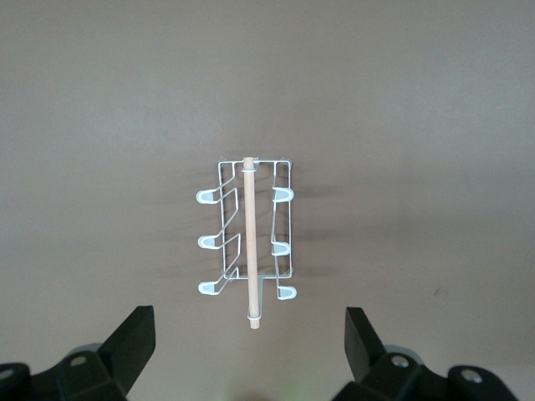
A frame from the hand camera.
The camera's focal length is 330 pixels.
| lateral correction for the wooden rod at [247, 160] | Left by 0.8 inches. |
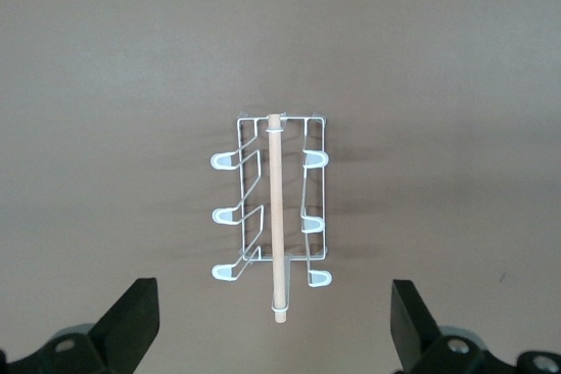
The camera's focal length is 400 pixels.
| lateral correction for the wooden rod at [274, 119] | Left by 0.7 inches. |
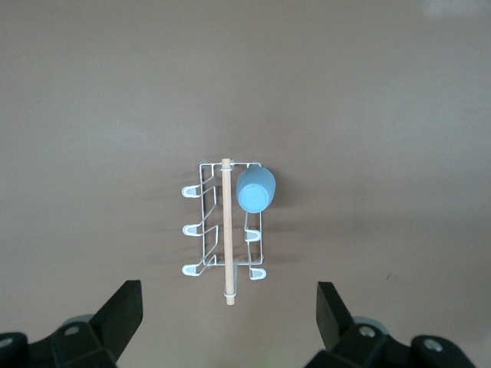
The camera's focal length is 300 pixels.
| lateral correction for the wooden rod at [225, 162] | Left by 1.0 inches. |
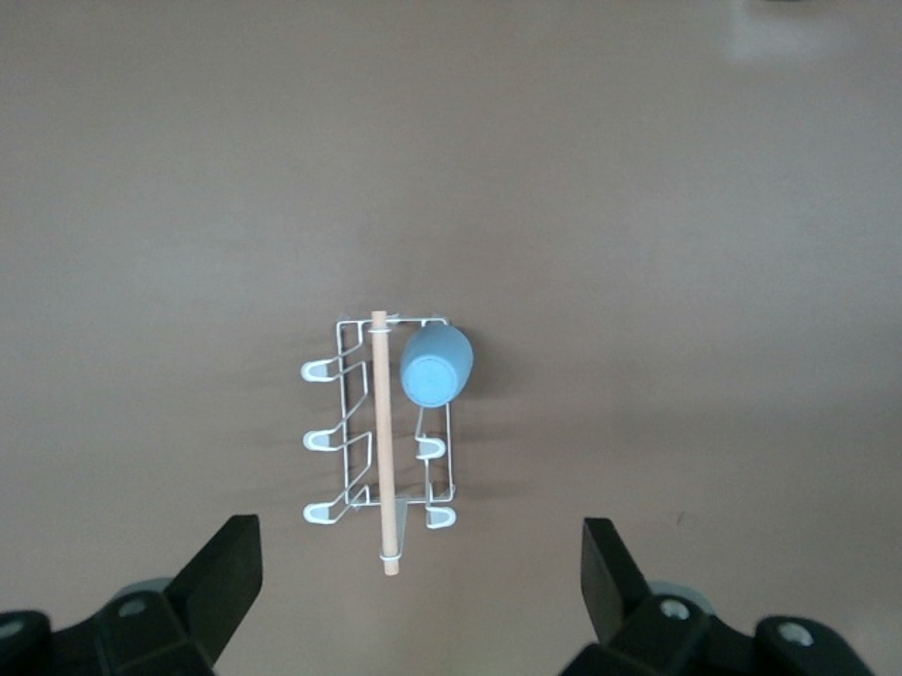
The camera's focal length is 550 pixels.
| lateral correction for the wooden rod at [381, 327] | Left by 2.3 inches. |
